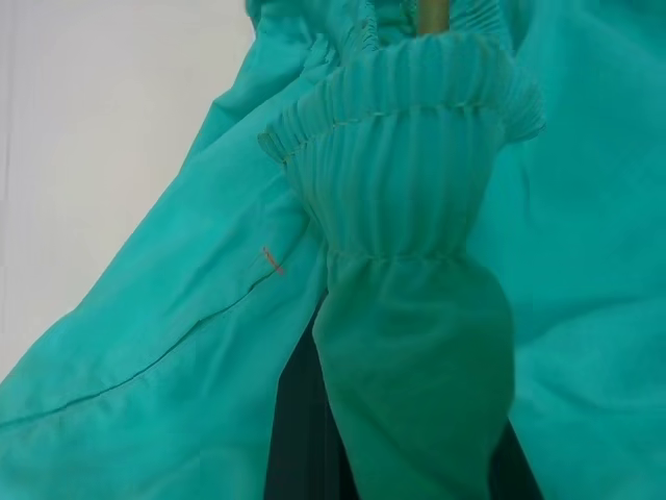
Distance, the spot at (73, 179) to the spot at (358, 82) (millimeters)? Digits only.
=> 237
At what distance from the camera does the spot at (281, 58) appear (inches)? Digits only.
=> 5
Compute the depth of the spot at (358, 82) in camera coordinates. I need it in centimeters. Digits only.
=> 6
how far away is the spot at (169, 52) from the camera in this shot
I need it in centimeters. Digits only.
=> 25
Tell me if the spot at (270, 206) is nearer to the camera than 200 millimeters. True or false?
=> true
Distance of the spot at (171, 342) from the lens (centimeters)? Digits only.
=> 11
